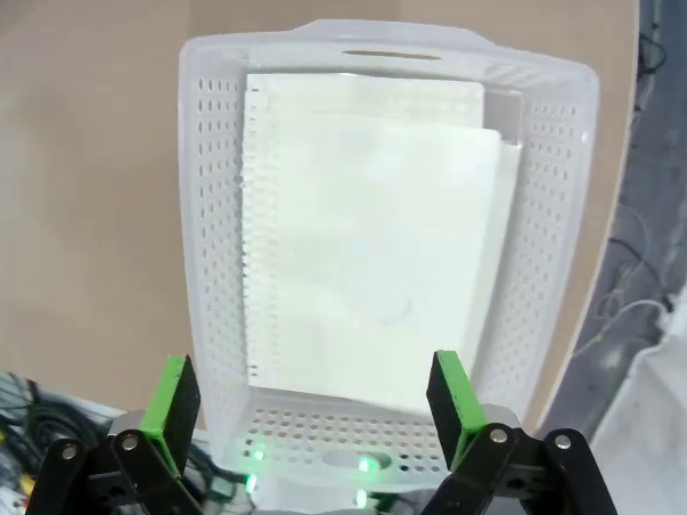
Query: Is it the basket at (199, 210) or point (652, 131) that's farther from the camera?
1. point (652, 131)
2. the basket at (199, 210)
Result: 1. point (652, 131)
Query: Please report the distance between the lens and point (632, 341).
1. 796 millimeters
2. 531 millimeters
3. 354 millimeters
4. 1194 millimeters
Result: 4. 1194 millimeters
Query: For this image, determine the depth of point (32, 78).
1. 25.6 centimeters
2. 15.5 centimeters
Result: 1. 25.6 centimeters
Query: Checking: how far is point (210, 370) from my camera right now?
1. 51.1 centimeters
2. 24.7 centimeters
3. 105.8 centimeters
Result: 2. 24.7 centimeters
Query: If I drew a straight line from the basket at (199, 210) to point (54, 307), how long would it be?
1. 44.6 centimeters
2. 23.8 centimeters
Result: 2. 23.8 centimeters
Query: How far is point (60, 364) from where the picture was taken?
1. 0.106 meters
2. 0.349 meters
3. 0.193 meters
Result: 2. 0.349 meters
